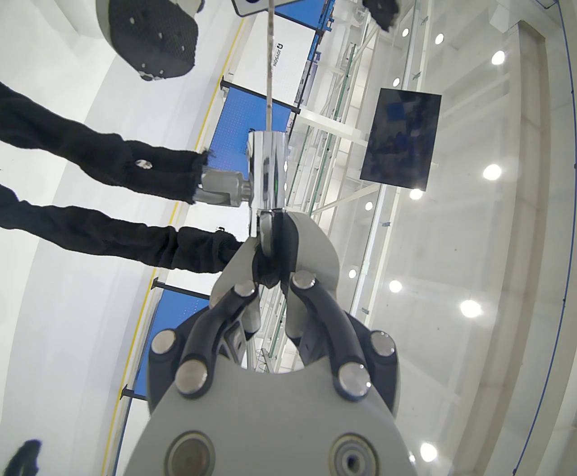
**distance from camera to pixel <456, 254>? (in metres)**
3.55 metres

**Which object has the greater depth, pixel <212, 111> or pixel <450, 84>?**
pixel <450, 84>

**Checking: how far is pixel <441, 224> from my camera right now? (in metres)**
3.73 metres

